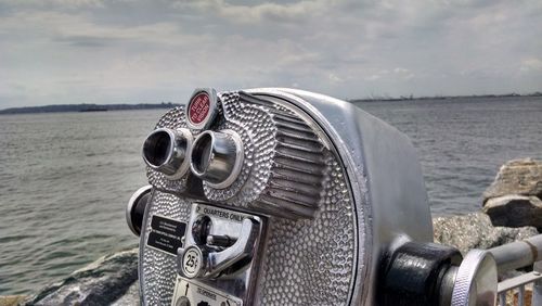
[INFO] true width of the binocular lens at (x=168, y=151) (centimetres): 5.5
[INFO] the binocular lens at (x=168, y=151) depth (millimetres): 916
